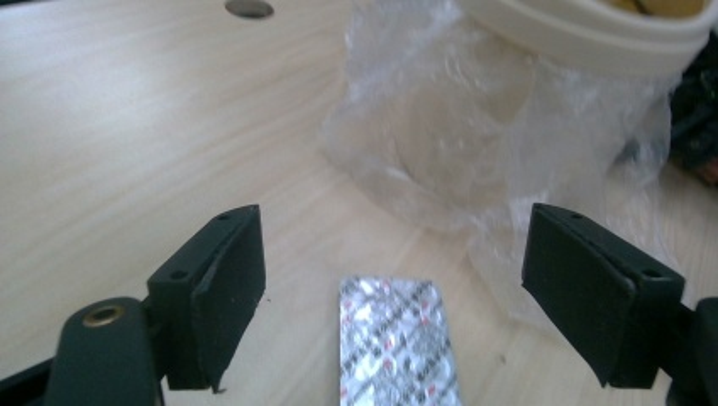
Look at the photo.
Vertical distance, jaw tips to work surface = 10 cm
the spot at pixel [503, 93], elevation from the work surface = 10 cm
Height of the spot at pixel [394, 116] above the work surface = 5 cm
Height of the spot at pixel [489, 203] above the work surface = 4 cm
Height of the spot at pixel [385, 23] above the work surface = 9 cm
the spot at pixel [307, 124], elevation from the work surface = 0 cm
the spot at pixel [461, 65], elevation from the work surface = 10 cm
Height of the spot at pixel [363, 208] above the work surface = 0 cm
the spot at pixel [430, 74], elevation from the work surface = 9 cm
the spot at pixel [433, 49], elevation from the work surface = 10 cm
